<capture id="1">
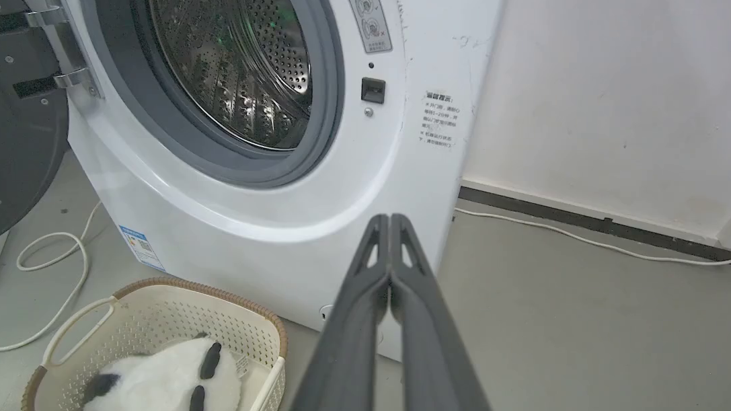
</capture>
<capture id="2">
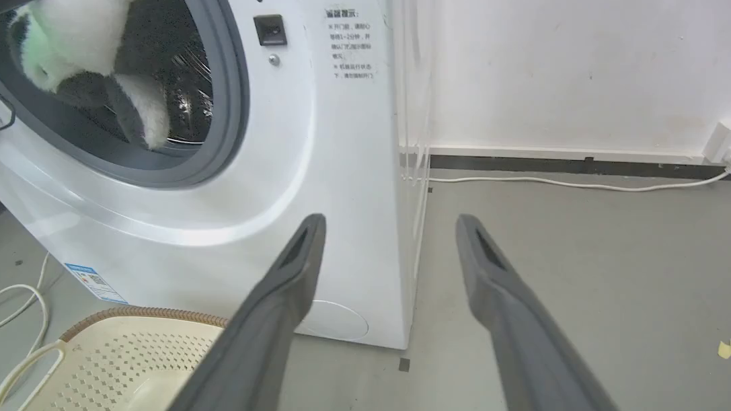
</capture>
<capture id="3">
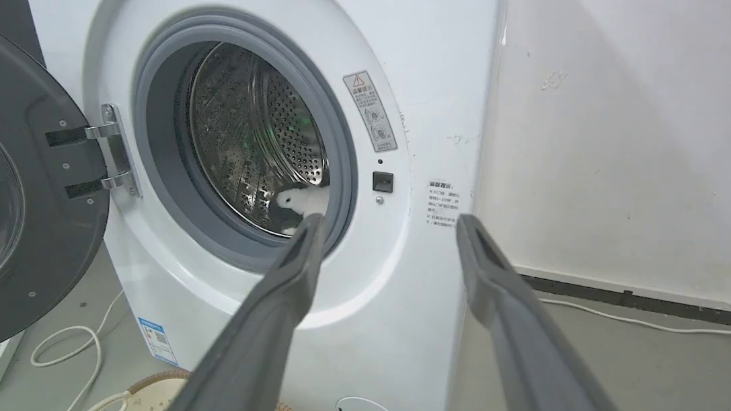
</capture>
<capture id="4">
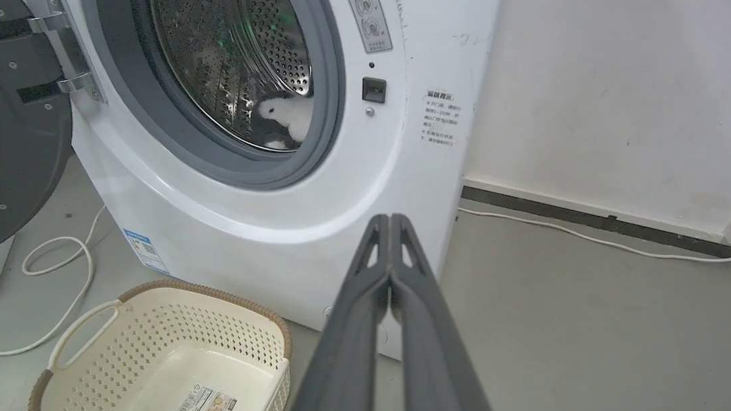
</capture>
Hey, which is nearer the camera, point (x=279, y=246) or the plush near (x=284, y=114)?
Point (x=279, y=246)
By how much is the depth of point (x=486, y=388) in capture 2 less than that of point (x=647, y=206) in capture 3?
21.7 cm
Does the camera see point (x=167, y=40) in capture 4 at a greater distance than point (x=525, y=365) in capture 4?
No
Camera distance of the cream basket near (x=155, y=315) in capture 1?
57.3 cm
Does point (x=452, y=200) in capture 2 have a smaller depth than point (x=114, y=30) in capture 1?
No
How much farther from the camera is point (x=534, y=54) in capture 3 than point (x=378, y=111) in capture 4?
35.9 cm
